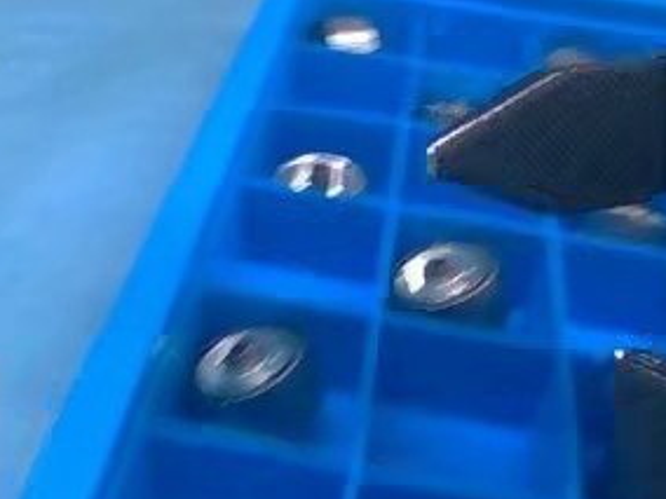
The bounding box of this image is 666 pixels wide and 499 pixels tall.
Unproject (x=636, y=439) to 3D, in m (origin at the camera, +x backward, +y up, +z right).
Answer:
(-0.104, -0.021, 0.033)

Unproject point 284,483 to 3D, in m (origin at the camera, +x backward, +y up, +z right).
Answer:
(-0.206, -0.053, -0.011)

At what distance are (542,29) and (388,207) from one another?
16.8 centimetres

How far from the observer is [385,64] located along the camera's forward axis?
1.238 feet

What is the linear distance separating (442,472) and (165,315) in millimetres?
83

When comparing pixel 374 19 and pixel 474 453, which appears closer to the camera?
pixel 474 453

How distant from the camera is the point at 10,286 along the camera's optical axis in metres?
0.29

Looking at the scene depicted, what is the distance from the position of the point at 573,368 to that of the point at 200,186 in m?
0.11

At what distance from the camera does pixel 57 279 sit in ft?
0.98

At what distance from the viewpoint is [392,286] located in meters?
0.28

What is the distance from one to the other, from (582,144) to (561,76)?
14 mm

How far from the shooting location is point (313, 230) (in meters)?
0.29

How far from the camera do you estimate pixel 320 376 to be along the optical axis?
24.5 centimetres

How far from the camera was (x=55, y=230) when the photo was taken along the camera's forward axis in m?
0.32

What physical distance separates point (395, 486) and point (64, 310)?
13.5 cm

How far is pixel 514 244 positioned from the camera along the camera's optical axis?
28.7 centimetres

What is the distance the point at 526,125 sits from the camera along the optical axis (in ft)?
0.60

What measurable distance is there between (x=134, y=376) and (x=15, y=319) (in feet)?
0.35

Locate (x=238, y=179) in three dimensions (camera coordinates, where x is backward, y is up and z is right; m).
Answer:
(-0.282, 0.021, -0.030)
